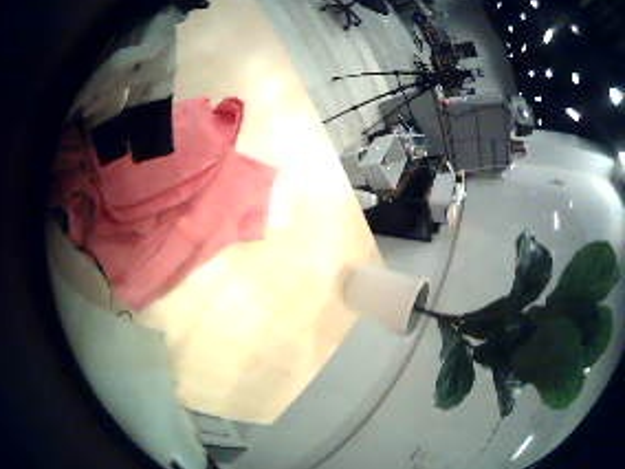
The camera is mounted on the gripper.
check: width of the white cylinder at (x=381, y=293) < 300 mm? (yes/no)
yes
depth from camera for the white cylinder at (x=381, y=293)
Report lengths in mm.
417
